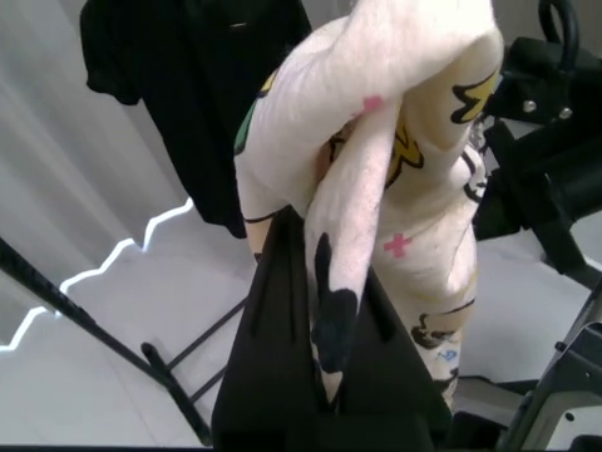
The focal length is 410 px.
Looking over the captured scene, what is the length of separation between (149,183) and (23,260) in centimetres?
82.4

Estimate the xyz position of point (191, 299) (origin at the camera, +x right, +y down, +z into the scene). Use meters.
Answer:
(-0.397, 0.265, 1.433)

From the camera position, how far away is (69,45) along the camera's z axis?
3.472 feet

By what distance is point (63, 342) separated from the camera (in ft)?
4.497

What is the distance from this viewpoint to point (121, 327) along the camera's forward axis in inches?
54.69

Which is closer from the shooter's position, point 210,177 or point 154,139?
point 210,177

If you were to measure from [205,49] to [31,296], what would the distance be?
113.8 centimetres

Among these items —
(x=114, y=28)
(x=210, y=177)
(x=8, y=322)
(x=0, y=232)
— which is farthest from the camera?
(x=8, y=322)

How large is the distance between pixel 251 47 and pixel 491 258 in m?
1.043

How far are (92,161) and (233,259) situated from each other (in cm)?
59.8

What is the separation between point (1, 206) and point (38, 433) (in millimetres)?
714

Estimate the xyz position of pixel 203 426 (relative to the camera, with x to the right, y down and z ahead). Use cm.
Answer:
(-28.0, 57.4, 113.5)

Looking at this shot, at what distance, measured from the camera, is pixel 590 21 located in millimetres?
1405

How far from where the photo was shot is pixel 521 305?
1251 mm

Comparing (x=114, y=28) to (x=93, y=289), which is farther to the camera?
(x=93, y=289)

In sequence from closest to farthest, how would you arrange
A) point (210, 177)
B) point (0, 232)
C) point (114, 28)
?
1. point (114, 28)
2. point (210, 177)
3. point (0, 232)

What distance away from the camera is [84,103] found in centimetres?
116.0

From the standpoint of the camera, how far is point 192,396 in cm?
121.7

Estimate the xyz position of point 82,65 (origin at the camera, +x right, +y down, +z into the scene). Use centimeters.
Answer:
(-62.3, -45.6, 110.4)

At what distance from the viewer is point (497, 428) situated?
85.0 centimetres

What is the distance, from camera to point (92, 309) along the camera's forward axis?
143.5 centimetres

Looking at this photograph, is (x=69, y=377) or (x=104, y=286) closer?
(x=69, y=377)

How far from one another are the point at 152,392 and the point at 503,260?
1.197 m
